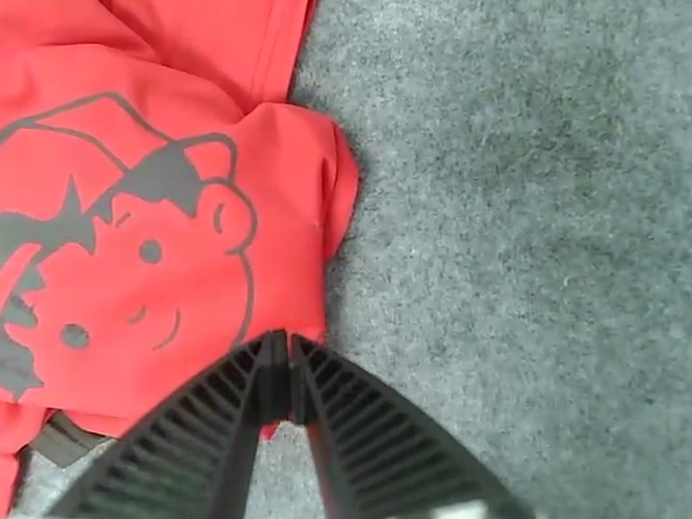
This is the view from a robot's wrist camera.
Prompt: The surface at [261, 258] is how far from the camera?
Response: around 215 millimetres

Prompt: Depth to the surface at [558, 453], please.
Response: around 267 millimetres

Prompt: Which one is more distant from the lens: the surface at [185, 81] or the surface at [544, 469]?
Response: the surface at [544, 469]

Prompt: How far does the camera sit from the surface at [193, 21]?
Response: around 249 millimetres

